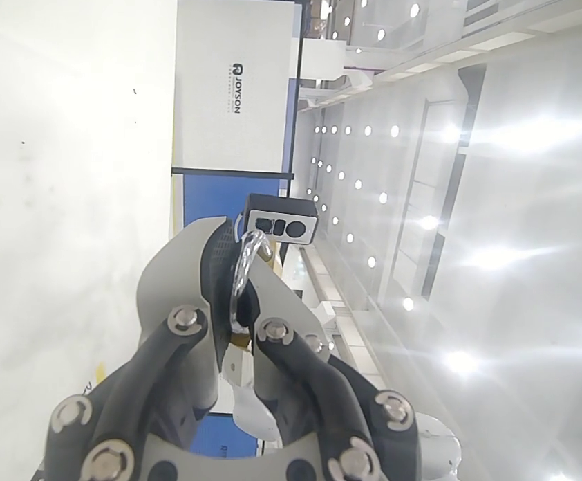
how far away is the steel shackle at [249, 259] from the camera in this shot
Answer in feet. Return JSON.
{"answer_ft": 0.4}
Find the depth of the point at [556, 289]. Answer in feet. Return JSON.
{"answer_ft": 12.4}
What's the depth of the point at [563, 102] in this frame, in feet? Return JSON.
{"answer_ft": 12.0}
